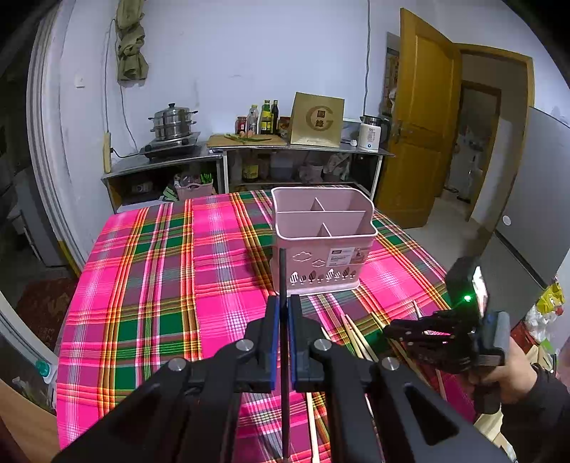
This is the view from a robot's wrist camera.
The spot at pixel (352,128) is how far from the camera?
approx. 1323 millimeters
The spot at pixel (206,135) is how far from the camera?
approx. 1353 millimeters
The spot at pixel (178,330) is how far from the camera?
approx. 267 millimeters
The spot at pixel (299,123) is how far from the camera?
approx. 1075 millimeters
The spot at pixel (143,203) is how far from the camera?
approx. 1126 millimeters
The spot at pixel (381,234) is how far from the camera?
approx. 487 millimeters
